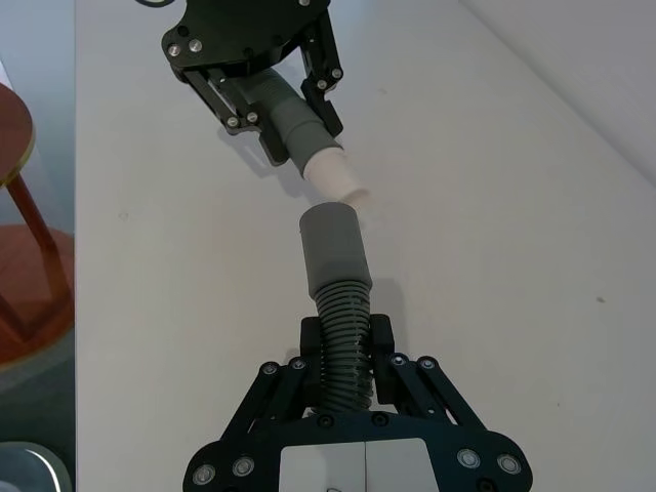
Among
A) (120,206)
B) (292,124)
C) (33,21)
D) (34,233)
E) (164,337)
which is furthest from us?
(33,21)

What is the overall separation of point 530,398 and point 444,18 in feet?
1.39

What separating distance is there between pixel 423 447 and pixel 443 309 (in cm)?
15.7

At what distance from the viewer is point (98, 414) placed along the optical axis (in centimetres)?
20.0

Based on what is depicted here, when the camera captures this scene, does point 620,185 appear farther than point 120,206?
Yes

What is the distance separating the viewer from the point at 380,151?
1.055ft

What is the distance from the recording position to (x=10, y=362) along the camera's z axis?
0.73 m

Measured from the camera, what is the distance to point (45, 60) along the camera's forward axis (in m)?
1.19

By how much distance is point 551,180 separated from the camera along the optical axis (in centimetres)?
32.3

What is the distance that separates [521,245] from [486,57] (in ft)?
0.80

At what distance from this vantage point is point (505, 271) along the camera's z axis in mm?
272

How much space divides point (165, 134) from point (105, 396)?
18.9 cm

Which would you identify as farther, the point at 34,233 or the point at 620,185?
the point at 34,233

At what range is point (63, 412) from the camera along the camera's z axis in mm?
761

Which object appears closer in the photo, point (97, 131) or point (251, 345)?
point (251, 345)

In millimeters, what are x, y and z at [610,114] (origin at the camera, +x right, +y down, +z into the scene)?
(292, -138, 416)

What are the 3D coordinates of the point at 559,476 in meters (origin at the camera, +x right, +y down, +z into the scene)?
(0.121, 0.122, 0.211)

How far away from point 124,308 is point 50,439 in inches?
28.47

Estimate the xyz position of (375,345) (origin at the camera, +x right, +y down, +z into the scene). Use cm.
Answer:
(1.7, 3.8, 15.2)

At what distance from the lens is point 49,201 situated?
97.4cm

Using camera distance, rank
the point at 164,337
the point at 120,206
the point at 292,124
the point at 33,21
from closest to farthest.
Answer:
the point at 292,124, the point at 164,337, the point at 120,206, the point at 33,21

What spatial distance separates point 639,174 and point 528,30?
0.25 metres

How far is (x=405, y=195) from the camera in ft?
0.98
